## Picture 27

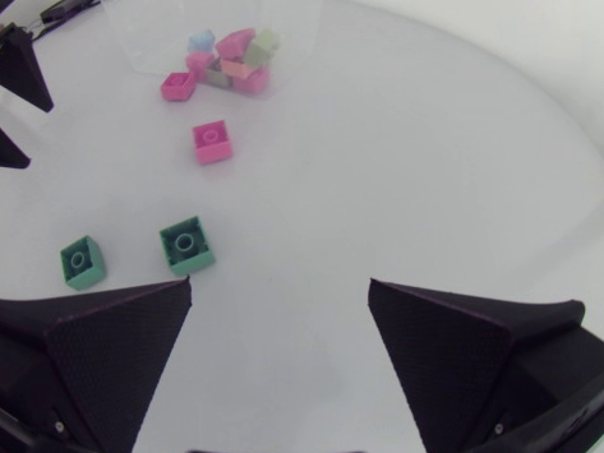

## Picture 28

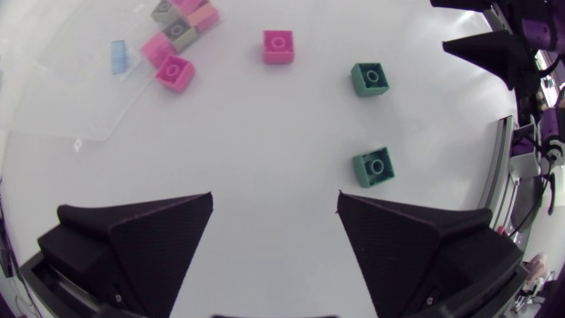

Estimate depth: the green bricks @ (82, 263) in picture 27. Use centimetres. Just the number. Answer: 17.4
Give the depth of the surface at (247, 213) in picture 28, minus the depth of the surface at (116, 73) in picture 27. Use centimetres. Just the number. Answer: -13.9
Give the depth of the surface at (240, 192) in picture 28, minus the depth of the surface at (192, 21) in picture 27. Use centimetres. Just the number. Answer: -4.4
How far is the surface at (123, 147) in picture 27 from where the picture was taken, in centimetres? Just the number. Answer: 25.5
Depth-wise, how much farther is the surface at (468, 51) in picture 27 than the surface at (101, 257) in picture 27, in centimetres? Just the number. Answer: 23.7
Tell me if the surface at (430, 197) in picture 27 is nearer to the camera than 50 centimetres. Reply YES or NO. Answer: YES.
